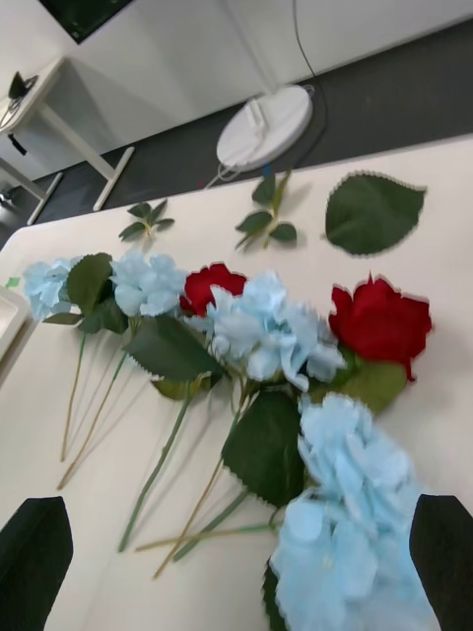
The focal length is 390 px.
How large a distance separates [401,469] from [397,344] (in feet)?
0.294

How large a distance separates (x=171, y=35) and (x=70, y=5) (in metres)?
0.533

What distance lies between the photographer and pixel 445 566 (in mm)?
79

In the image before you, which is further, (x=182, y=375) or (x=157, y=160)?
(x=157, y=160)

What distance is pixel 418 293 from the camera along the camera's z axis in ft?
1.137

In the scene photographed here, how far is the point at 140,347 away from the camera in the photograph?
329 millimetres

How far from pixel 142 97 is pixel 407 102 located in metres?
1.585

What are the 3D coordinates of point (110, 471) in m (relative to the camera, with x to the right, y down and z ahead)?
(-0.141, 0.181, 0.450)

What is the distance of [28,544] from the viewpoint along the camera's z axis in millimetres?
81

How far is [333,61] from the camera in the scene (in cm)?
183.9

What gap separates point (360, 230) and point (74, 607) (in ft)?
1.582

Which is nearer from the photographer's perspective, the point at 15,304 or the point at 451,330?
the point at 451,330

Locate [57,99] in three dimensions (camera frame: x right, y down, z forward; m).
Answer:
(-1.163, -1.458, 2.564)

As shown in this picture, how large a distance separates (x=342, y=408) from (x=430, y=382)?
0.306ft

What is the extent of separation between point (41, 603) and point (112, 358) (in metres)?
0.486

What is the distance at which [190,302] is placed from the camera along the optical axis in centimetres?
41.9

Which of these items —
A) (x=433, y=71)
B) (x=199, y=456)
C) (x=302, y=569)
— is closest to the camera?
(x=302, y=569)

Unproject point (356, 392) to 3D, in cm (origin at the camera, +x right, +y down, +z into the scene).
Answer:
(9.8, 6.0, 30.4)

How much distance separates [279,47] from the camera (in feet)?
6.051

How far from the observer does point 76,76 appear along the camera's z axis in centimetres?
234.2

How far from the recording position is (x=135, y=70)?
2.183 meters

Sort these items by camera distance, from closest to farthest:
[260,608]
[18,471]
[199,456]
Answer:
1. [260,608]
2. [199,456]
3. [18,471]
